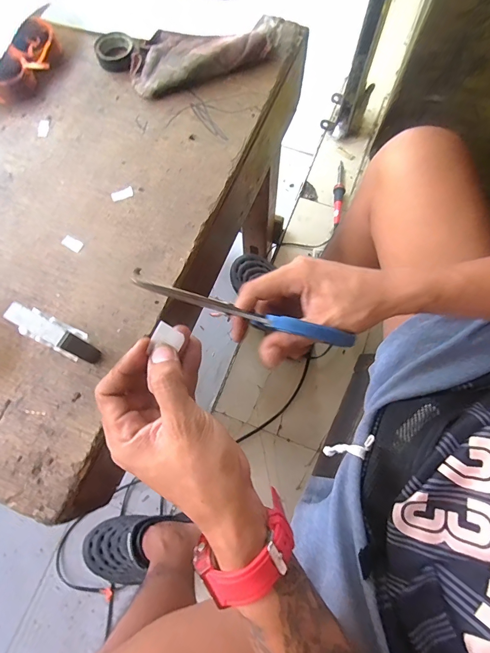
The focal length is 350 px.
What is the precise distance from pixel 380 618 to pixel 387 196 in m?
0.42

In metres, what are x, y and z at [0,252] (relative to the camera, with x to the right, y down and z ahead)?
(-0.250, -0.076, 0.360)

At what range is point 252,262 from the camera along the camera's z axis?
81.6 centimetres

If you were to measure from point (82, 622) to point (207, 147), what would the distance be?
3.352 ft

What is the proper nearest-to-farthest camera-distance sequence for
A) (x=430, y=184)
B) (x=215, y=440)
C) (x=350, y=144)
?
(x=215, y=440)
(x=430, y=184)
(x=350, y=144)

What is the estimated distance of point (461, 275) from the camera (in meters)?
0.30

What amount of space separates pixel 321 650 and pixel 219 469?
0.14 meters

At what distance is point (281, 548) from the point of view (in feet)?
0.77

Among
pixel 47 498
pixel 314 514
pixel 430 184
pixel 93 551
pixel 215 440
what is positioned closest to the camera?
pixel 215 440

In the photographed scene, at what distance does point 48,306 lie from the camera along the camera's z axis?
1.122ft

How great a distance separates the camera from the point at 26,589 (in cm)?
87.0

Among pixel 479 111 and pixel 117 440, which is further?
pixel 479 111

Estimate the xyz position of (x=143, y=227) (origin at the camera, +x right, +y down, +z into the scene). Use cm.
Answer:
(-10.6, -10.4, 36.8)

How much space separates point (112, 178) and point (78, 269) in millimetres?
112

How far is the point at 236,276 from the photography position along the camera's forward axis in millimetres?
834

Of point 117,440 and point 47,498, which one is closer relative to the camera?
point 117,440

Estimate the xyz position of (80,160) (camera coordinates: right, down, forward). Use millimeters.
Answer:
(-185, -186, 396)

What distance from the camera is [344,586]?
319mm

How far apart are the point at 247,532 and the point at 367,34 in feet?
3.28

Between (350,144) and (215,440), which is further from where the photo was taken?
(350,144)

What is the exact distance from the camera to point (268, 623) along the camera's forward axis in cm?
22.1

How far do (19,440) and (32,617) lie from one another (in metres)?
0.83

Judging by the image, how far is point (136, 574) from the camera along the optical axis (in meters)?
0.65
